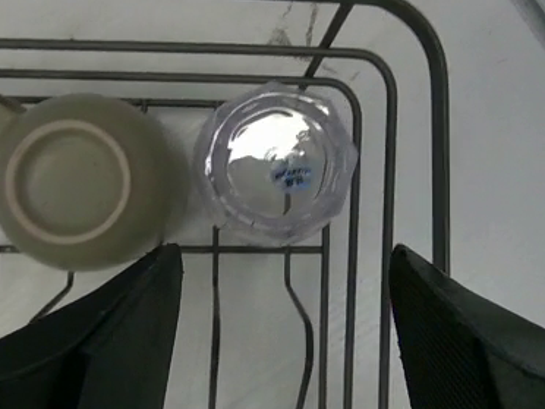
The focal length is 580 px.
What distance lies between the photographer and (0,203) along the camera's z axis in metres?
0.184

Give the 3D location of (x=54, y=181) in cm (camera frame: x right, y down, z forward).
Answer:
(-6.9, -0.8, 18.5)

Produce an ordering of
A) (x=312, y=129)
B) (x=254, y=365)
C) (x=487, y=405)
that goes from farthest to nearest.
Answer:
(x=254, y=365)
(x=312, y=129)
(x=487, y=405)

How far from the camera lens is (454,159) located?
0.269 m

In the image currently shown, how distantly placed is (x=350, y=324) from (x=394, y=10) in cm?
11.2

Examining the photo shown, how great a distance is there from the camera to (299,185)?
0.577ft

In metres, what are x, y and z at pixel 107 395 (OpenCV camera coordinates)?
(-0.026, 0.030, 0.091)

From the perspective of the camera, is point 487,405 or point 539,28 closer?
point 487,405

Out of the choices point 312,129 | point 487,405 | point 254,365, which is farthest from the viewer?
point 254,365

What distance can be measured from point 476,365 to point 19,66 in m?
0.241

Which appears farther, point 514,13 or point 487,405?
point 514,13

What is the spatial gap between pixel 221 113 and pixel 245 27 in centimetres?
10.0

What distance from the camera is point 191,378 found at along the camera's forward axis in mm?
265

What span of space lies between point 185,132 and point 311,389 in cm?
13.0

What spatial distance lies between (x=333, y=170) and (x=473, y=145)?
0.120 m

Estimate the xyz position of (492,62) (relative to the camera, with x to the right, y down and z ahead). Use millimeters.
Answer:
(105, -68, 268)

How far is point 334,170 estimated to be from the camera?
0.178 m

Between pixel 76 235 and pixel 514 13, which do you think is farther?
pixel 514 13

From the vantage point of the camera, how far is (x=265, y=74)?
26.3 centimetres

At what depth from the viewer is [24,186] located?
0.184 metres

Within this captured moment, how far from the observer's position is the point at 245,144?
0.573 ft

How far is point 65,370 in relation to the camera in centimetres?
7.5

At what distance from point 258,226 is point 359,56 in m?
0.067
